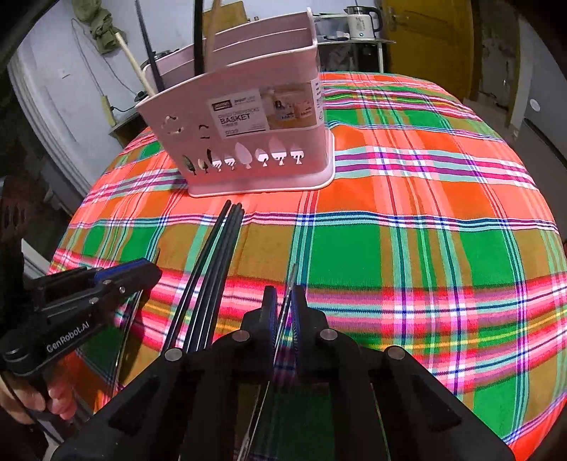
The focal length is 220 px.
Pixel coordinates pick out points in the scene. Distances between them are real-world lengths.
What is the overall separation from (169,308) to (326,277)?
4.48 inches

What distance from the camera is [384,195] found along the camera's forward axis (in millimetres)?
150

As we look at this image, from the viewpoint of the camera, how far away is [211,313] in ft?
0.428

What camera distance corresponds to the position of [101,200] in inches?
10.63

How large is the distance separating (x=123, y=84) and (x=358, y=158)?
72.58 inches

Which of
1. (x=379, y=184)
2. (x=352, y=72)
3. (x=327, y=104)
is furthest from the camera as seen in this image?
(x=352, y=72)

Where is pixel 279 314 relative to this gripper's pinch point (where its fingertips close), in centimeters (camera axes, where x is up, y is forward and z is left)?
(-0.8, -0.7, 0.3)

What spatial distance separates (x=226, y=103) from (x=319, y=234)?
10.9cm

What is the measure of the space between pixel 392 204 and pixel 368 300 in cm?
7.5

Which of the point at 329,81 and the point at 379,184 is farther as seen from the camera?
the point at 329,81

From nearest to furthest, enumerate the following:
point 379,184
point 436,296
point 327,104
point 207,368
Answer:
point 207,368
point 436,296
point 379,184
point 327,104

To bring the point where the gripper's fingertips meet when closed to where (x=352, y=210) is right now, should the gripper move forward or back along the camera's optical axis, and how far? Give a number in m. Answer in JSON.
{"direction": "forward", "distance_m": 0.021}

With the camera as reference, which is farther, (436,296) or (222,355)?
(436,296)

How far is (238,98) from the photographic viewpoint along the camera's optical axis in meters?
0.117

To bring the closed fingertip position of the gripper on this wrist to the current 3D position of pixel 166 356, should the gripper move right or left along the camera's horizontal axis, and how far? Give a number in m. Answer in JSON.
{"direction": "left", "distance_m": 0.042}

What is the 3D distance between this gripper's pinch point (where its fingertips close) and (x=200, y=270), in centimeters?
6.6

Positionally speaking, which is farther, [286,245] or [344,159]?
[344,159]

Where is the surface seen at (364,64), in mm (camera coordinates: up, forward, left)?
(1247, 1116, -594)

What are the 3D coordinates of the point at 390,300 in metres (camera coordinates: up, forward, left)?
(-0.035, 0.110, -0.062)

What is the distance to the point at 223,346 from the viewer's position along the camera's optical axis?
7.2 cm

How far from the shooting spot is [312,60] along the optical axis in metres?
0.095

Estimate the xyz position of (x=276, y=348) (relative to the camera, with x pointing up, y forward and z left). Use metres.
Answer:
(-0.062, 0.111, 0.003)

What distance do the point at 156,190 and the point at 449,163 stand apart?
319 mm

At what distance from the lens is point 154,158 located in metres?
0.282

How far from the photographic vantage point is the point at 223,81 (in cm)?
10.6

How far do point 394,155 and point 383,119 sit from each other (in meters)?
0.074

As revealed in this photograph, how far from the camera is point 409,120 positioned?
7.88 inches
